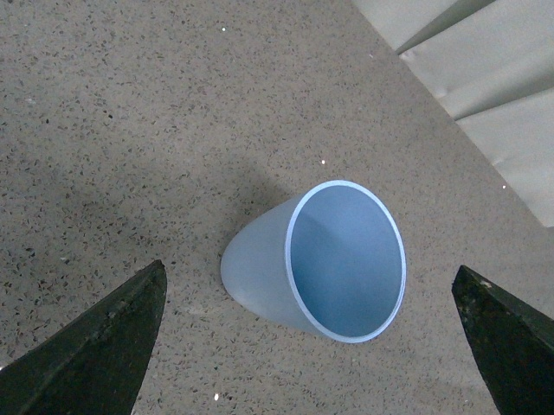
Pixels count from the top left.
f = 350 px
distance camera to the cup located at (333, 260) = 22.1 cm.
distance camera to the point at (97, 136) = 21.3 cm.
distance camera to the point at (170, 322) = 21.4 cm.
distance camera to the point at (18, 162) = 18.8 cm.
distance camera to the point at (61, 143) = 20.1 cm.
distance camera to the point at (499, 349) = 8.3 cm.
